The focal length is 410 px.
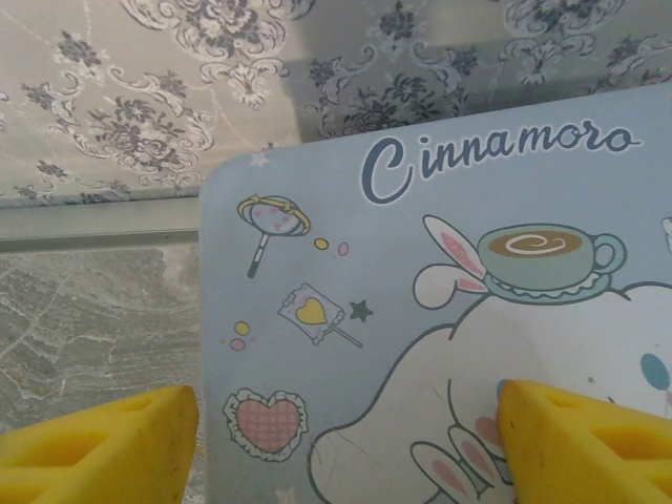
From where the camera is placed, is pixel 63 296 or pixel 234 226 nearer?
pixel 234 226

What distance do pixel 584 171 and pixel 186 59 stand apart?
5.51 inches

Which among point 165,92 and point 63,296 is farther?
point 63,296

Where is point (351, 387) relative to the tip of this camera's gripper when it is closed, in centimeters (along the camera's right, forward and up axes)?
(0.1, 0.4, 0.3)

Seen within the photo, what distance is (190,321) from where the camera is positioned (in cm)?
18.6

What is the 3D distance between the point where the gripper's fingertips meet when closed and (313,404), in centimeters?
0.9

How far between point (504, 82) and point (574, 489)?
147 millimetres

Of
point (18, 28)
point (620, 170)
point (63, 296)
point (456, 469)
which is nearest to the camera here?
point (456, 469)

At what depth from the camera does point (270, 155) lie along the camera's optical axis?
0.419 ft

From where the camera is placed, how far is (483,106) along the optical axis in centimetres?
17.4

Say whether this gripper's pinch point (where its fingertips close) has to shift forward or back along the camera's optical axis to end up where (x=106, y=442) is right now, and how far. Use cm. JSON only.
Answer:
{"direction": "back", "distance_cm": 2.7}

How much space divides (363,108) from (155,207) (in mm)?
120

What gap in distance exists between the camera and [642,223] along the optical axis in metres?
0.109

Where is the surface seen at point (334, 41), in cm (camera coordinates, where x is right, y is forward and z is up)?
(-0.2, 14.6, 7.5)

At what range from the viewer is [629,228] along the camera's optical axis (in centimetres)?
10.8

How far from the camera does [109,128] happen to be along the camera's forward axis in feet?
0.597

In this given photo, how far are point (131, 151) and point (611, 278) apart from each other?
0.200 m

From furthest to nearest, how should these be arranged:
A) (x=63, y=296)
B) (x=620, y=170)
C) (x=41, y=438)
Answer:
(x=63, y=296), (x=620, y=170), (x=41, y=438)

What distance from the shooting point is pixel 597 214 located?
0.364ft

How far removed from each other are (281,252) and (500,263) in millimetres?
58

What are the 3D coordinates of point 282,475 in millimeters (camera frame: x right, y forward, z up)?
(-13, 91, -49)

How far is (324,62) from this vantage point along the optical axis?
154 mm

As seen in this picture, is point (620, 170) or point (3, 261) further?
point (3, 261)

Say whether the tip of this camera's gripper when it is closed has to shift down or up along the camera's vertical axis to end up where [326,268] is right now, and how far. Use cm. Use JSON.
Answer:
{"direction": "up", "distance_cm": 3.1}

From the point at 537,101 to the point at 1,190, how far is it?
274 millimetres

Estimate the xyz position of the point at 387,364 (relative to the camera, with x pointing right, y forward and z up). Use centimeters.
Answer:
(1.1, 9.9, -2.7)

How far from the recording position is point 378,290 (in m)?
0.107
